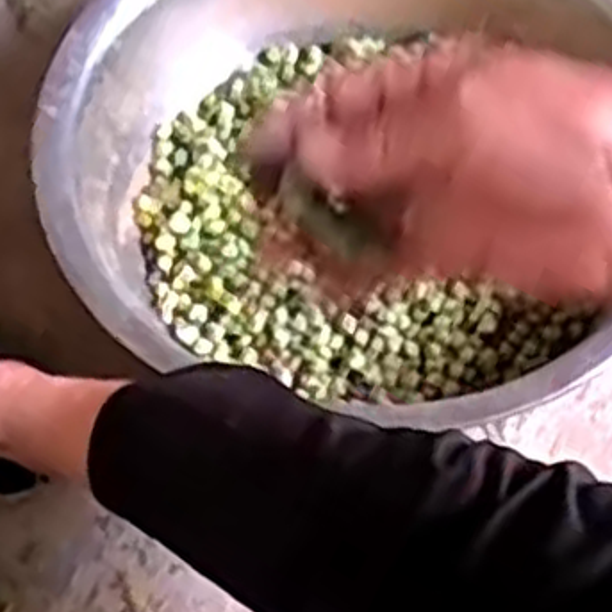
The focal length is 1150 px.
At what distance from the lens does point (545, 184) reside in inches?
13.08

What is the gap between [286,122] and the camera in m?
0.378

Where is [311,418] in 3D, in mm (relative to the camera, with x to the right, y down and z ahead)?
(3, 58, 589)

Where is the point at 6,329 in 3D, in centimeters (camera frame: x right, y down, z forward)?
(-23.1, 1.9, 90.4)

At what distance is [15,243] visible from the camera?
94.7cm

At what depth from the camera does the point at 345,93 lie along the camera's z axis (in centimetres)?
37.4

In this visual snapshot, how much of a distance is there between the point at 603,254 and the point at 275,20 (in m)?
0.645

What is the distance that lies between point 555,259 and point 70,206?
0.478m

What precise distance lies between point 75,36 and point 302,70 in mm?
191

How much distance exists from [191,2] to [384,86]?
547mm

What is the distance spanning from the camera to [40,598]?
0.783 m

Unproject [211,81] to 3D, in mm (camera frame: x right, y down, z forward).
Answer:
(-73, -174, 935)

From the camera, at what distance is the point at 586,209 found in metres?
0.332

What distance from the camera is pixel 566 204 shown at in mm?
333

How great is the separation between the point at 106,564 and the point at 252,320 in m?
0.199

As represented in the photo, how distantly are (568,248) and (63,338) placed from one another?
60.4 centimetres

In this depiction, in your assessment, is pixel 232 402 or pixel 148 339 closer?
pixel 232 402

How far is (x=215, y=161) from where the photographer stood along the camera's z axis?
88.8 centimetres

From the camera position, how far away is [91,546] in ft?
2.615
